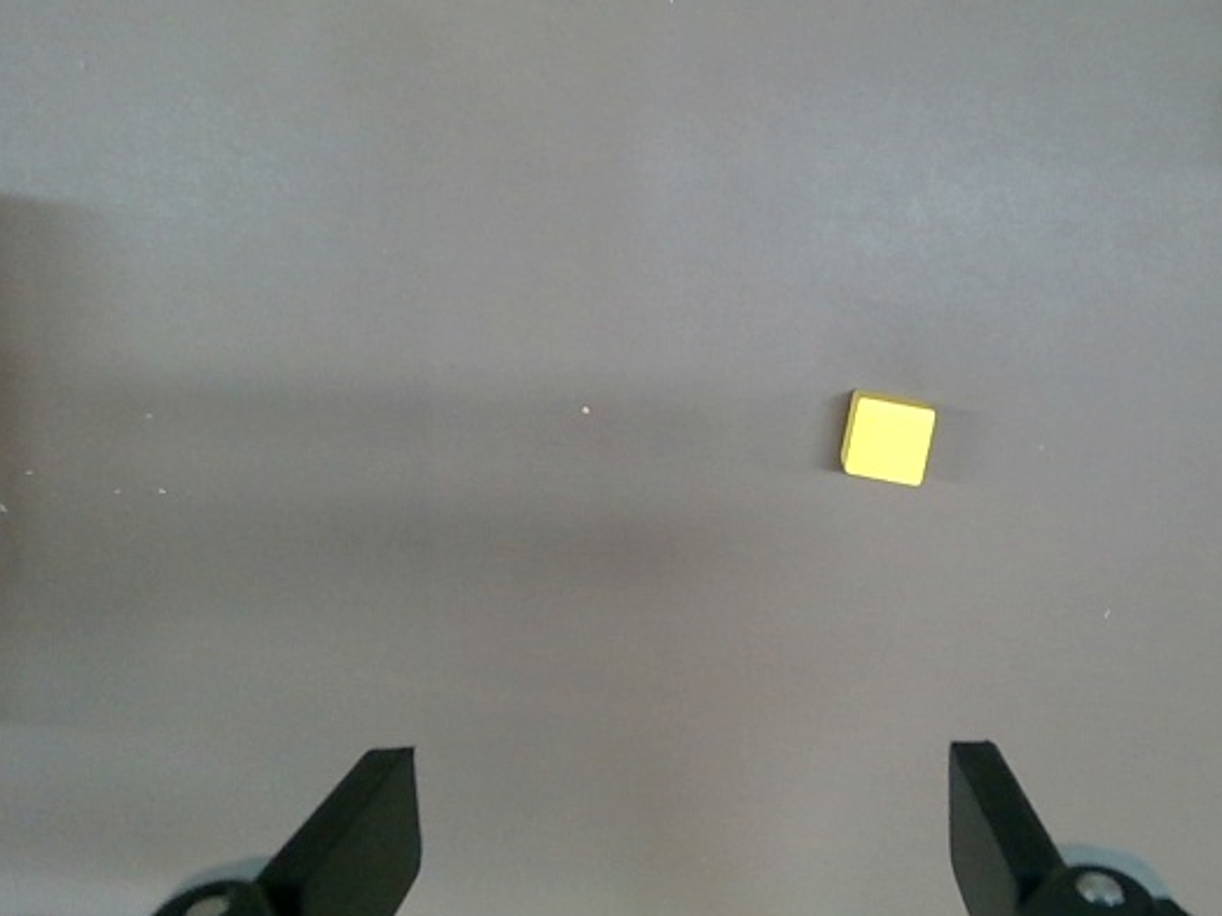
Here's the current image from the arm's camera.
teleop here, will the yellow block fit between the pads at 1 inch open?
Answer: No
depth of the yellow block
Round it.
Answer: 23 inches
